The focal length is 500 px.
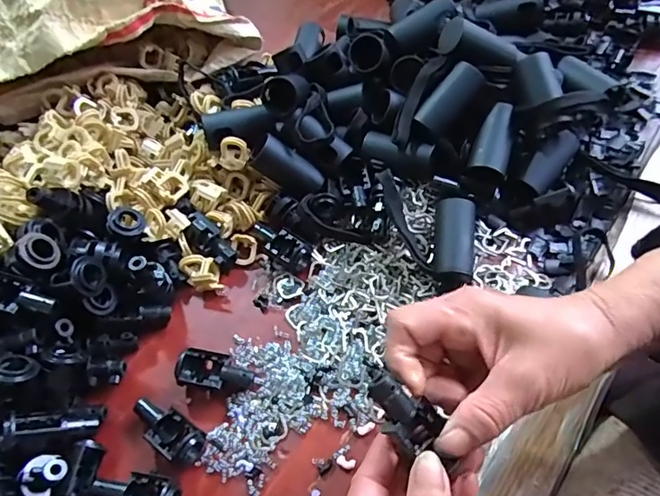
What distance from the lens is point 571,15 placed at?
1.785 ft

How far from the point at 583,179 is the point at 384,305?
210 millimetres

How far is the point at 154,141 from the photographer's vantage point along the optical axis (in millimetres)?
465

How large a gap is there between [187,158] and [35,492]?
0.911 ft

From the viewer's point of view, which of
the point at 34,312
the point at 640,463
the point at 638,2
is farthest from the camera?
the point at 638,2

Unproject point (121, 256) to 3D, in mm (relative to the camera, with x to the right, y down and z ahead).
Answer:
(-157, 6, 377)

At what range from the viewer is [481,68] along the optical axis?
0.409 meters

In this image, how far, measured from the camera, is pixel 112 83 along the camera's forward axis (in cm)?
47.2

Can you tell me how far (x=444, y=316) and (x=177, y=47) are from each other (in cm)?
42.3

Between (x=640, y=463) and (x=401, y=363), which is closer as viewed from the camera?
(x=401, y=363)

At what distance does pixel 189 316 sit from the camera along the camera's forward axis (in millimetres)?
390

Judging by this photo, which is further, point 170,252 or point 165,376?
point 170,252

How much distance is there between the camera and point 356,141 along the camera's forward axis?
0.434 m

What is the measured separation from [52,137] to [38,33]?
0.290 feet

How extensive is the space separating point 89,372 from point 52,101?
0.905 ft

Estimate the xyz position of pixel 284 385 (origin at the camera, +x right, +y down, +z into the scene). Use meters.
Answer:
(-0.032, 0.096, 0.350)

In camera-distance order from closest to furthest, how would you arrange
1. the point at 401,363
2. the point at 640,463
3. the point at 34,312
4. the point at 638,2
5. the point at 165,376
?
1. the point at 401,363
2. the point at 640,463
3. the point at 34,312
4. the point at 165,376
5. the point at 638,2

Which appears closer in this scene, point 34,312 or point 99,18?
point 34,312

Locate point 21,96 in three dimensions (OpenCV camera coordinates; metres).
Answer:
(-0.292, -0.144, 0.475)

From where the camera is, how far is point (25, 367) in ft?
1.012

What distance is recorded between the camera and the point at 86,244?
14.46 inches

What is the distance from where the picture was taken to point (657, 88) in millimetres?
503

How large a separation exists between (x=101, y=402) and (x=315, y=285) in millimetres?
173
